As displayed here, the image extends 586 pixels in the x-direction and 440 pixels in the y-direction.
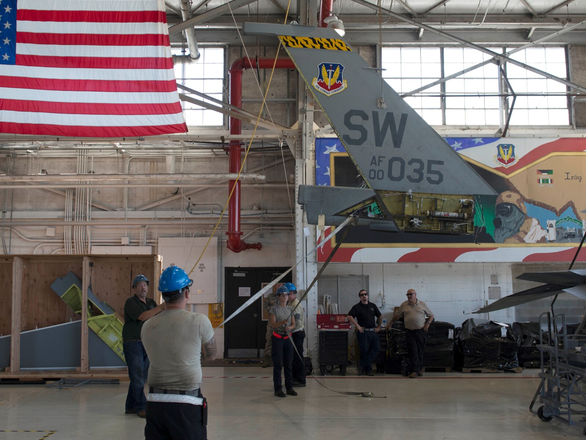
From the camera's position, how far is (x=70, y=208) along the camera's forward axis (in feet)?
42.0

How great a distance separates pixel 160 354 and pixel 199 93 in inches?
265

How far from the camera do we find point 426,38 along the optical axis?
13234 mm

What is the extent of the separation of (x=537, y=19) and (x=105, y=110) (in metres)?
10.9

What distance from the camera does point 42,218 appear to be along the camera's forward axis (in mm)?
12797

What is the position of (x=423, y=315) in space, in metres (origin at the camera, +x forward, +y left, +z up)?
(9.55, -2.38, -1.75)

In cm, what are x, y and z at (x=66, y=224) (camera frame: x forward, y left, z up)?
(1244, 560, -12)

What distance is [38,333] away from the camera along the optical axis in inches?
326

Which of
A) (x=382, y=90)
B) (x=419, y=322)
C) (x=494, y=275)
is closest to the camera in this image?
(x=382, y=90)

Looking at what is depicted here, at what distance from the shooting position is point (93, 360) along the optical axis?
828 centimetres

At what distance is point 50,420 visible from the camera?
5.71 metres

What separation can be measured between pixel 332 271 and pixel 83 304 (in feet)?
19.3

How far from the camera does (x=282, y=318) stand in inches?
294

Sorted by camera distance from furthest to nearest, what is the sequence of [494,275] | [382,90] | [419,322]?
[494,275]
[419,322]
[382,90]

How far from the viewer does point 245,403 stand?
22.2 feet

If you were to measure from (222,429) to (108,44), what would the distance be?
18.6ft

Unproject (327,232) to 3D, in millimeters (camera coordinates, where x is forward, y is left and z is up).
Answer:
(10633, -697, -250)

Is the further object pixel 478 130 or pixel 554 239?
pixel 478 130

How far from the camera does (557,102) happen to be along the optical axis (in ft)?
43.5

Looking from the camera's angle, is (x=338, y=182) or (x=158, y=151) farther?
(x=158, y=151)

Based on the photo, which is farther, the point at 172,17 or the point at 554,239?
the point at 172,17

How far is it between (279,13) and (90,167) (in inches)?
241

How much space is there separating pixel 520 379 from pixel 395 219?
19.5ft
